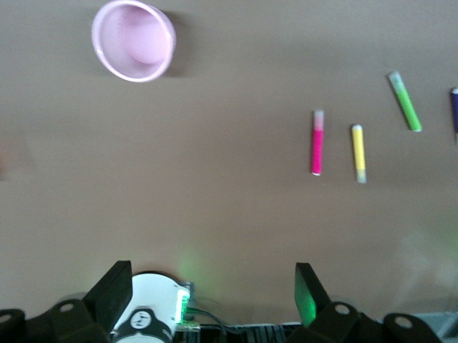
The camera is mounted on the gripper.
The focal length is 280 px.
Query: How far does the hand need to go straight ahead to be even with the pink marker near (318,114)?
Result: Close to 13.5 in.
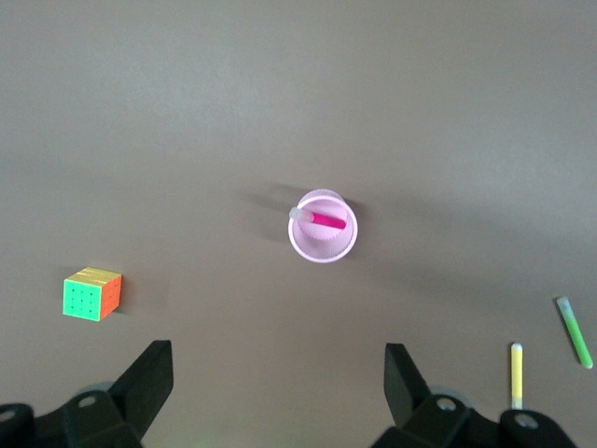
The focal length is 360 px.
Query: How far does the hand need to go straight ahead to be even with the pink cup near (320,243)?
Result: Close to 15.5 in.
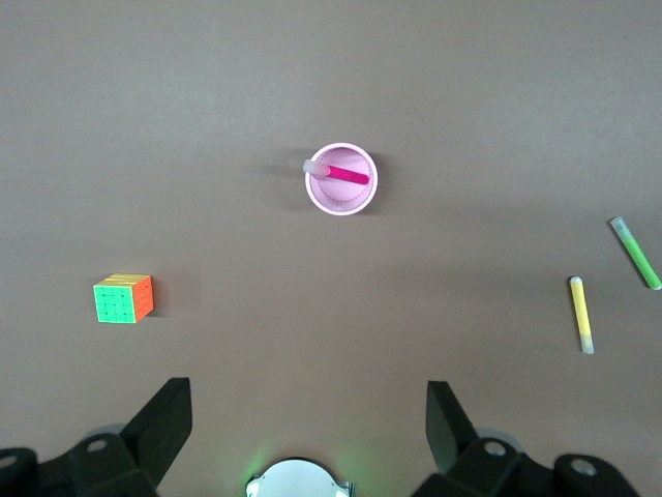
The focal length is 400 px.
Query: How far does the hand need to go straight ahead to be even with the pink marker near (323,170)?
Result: Close to 13.7 in.
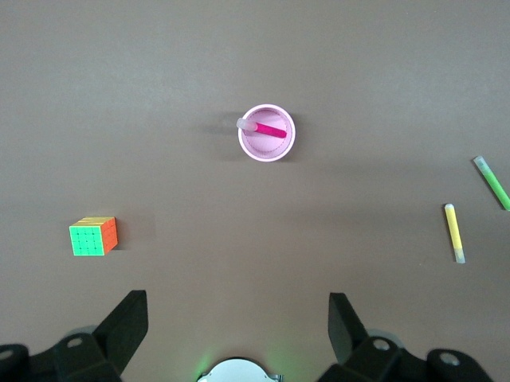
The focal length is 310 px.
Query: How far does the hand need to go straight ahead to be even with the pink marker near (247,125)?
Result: Close to 12.9 in.
